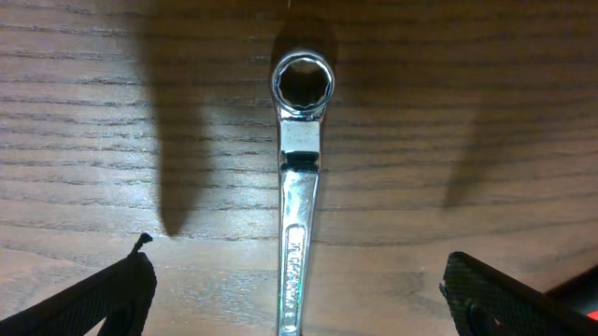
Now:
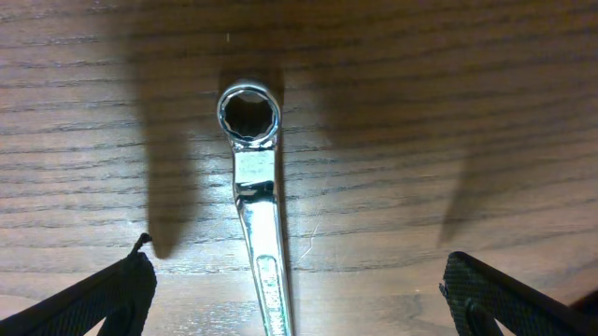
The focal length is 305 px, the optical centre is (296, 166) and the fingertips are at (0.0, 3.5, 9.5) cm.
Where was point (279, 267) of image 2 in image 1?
[306, 238]
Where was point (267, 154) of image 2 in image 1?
[313, 125]
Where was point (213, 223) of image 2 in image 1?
[241, 191]
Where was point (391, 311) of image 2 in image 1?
[395, 286]
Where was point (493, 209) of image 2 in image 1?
[505, 196]
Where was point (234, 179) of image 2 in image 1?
[280, 147]
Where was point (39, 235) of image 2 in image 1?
[60, 191]
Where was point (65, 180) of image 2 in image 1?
[96, 136]
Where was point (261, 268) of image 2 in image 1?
[288, 237]
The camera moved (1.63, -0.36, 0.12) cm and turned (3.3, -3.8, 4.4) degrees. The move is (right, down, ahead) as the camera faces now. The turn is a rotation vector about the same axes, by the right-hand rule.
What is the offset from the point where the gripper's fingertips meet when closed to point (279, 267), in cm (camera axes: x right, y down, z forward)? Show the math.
Same point in image 1: (306, 238)
Lens distortion: small
With the camera's turn undone = (306, 238) rotated by (-3.3, 3.8, -4.4) degrees = (333, 255)
Parallax in x = 333 − 279 = 54 px
Pixels from centre = 333 − 296 = 37 px
Depth = (focal length × move right − pixels from centre × move ahead) ÷ parallax = (305 × 1.63 − 37 × 0.12) ÷ 54 = (497.15 − 4.44) ÷ 54 = 492.71 ÷ 54 = 9.1 cm
Right of the camera = (x − centre x) × depth ÷ focal length = (279 − 296) × 9.1 ÷ 305 = -0.5 cm
Down from the camera = (y − centre y) × depth ÷ focal length = (267 − 166) × 9.1 ÷ 305 = 3.0 cm
From the fingertips = (right, down, depth) − fingertips = (-0.5, 3.0, 9.1) − (0.0, 3.5, 9.5) = (-0.5, -0.5, -0.4) cm
Is that point where the fingertips would close? yes
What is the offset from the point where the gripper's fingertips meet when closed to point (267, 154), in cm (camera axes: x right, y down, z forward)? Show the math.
Same point in image 1: (313, 125)
Lens distortion: small
With the camera's turn undone = (313, 125) rotated by (-3.3, 3.8, -4.4) degrees = (331, 141)
Parallax in x = 331 − 267 = 64 px
Pixels from centre = 331 − 296 = 35 px
Depth = (focal length × move right − pixels from centre × move ahead) ÷ parallax = (305 × 1.63 − 35 × 0.12) ÷ 64 = (497.15 − 4.2) ÷ 64 = 492.95 ÷ 64 = 7.7 cm
Right of the camera = (x − centre x) × depth ÷ focal length = (267 − 296) × 7.7 ÷ 305 = -0.7 cm
Down from the camera = (y − centre y) × depth ÷ focal length = (154 − 166) × 7.7 ÷ 305 = -0.3 cm
From the fingertips = (right, down, depth) − fingertips = (-0.7, -0.3, 7.7) − (0.0, 3.5, 9.5) = (-0.7, -3.8, -1.8) cm
Is that point where the fingertips would close? no
